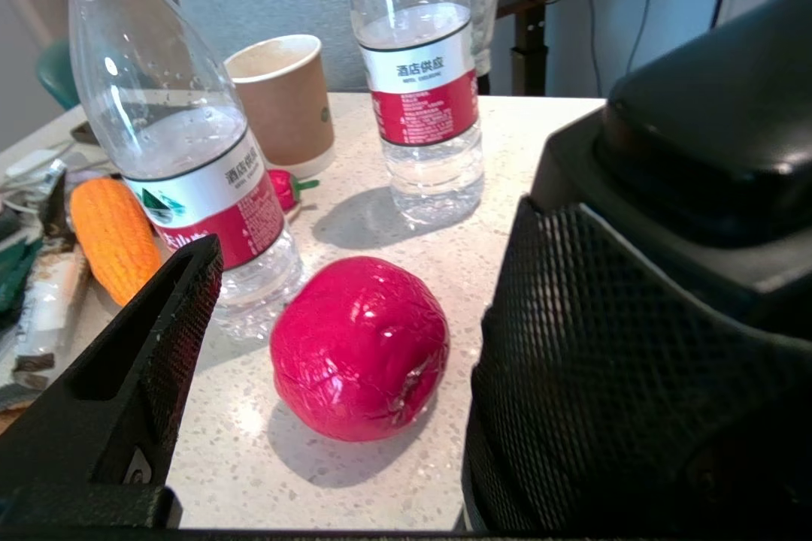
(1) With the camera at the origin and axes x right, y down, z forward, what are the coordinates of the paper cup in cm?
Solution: (-5.8, -13.4, 35.9)
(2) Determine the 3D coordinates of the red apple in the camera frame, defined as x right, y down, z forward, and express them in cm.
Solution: (-0.2, 2.8, 18.9)
